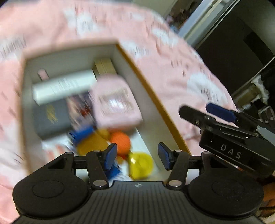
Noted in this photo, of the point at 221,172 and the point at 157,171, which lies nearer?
the point at 221,172

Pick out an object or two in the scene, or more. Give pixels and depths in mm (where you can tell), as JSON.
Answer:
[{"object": "box", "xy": [154, 96]}, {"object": "backpack", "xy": [117, 105], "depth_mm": 228}]

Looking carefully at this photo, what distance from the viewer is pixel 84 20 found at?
0.378m

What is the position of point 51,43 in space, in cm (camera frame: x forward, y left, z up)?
(26.7, 25.6, 20.7)

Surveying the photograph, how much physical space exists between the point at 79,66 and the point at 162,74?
0.753ft

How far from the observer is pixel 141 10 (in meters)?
0.747

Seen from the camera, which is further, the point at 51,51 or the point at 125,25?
the point at 125,25

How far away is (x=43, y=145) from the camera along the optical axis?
0.188 m

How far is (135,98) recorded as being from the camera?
0.247 meters

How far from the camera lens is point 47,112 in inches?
7.94

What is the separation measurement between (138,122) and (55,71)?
7.96 inches

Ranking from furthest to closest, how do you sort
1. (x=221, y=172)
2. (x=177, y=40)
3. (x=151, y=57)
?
1. (x=177, y=40)
2. (x=151, y=57)
3. (x=221, y=172)

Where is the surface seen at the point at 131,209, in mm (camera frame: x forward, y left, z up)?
(43, 3, -40)

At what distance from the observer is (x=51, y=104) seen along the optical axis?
8.37 inches

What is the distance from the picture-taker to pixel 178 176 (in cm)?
6.7

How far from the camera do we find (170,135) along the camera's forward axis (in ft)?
0.641

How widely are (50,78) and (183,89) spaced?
336 millimetres

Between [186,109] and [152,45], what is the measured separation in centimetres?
39.7
